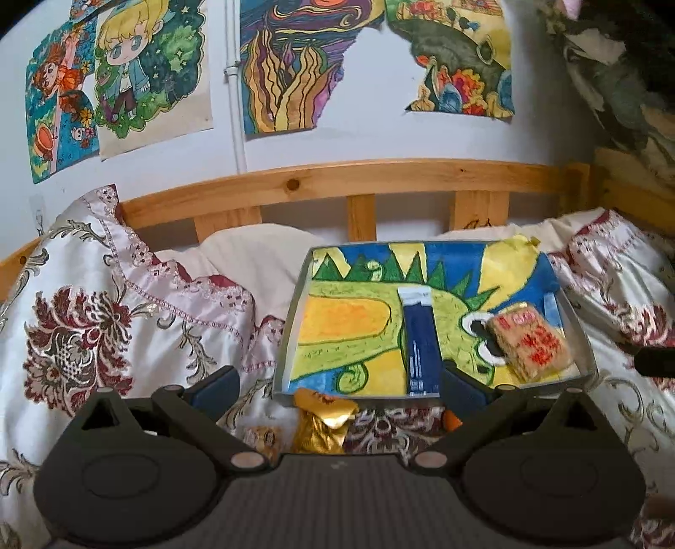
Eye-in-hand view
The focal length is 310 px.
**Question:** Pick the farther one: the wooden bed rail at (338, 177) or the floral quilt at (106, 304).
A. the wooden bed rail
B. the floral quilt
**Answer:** A. the wooden bed rail

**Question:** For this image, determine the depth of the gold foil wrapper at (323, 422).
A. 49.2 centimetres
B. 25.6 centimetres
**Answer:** B. 25.6 centimetres

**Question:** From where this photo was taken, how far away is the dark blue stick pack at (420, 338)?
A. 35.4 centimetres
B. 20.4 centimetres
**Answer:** A. 35.4 centimetres

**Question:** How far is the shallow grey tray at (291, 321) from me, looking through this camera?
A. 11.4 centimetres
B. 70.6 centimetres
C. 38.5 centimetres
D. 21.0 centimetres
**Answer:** C. 38.5 centimetres

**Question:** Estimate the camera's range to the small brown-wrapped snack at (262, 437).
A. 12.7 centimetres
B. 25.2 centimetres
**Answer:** B. 25.2 centimetres

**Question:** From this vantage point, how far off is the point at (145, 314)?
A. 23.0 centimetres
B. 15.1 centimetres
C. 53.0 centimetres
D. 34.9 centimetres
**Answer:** D. 34.9 centimetres

